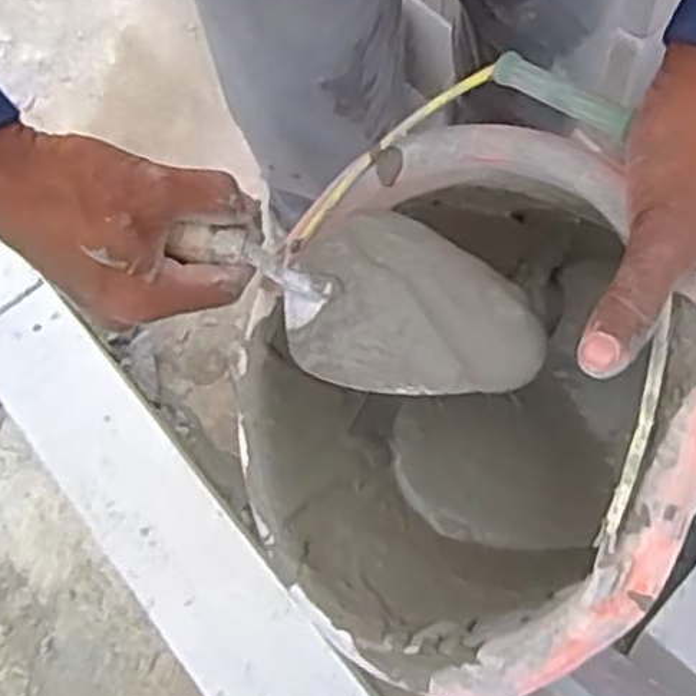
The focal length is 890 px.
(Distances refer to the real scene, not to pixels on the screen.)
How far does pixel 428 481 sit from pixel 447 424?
0.043m

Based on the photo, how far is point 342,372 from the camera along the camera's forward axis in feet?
1.460

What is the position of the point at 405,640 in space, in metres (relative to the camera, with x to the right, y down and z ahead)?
(0.030, 0.153, 0.489)

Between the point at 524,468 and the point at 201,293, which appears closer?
the point at 201,293

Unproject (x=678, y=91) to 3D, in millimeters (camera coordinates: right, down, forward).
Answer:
(133, -103, 352)

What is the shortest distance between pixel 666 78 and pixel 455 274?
5.09 inches

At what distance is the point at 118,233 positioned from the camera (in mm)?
396

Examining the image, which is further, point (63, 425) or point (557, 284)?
point (63, 425)

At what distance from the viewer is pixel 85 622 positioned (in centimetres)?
111.6

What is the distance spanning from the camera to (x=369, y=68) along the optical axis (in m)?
0.647

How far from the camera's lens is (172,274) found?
0.415 meters

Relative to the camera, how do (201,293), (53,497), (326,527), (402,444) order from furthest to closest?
(53,497) → (402,444) → (326,527) → (201,293)

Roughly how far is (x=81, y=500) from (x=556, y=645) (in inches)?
19.21

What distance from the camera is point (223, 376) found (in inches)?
48.01

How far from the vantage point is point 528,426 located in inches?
24.46

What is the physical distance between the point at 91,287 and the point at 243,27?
0.279 m

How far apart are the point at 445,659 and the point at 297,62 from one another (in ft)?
1.280

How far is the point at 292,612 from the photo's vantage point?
2.410 feet

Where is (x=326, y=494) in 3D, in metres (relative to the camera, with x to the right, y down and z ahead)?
(-0.013, 0.090, 0.569)

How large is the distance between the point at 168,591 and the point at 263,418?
264 mm

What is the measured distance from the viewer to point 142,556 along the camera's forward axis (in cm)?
76.0

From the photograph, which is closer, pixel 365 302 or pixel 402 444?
pixel 365 302

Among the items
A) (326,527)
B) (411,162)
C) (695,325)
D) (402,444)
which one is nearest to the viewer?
(695,325)
